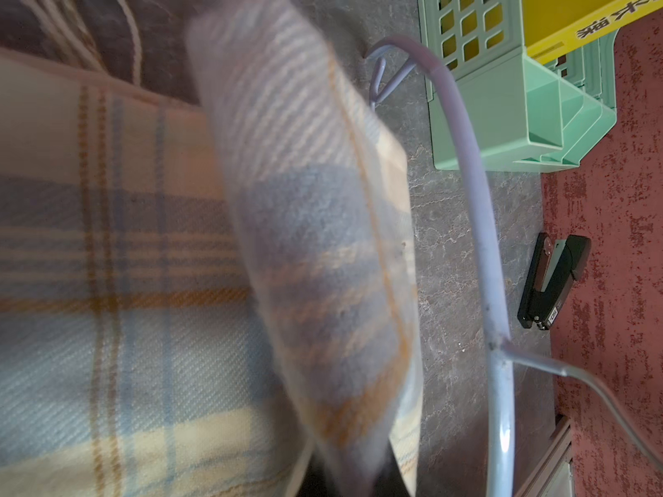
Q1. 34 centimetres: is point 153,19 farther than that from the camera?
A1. No

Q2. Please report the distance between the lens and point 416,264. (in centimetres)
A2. 26.5

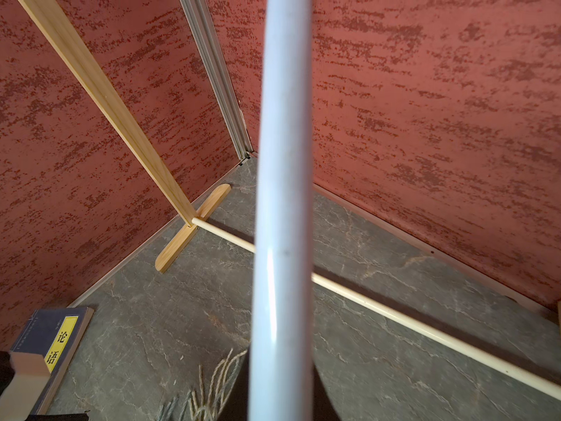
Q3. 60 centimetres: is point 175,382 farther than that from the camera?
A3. No

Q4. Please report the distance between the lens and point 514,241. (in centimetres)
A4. 31.2

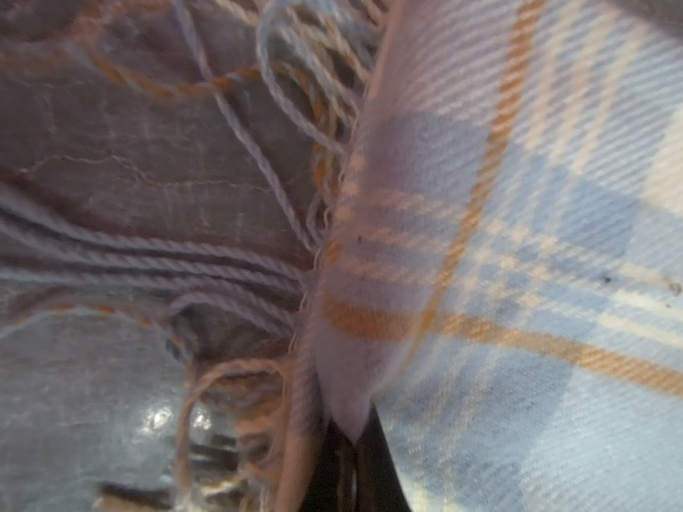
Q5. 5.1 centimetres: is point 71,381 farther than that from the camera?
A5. Yes

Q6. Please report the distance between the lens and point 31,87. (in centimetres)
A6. 8.8

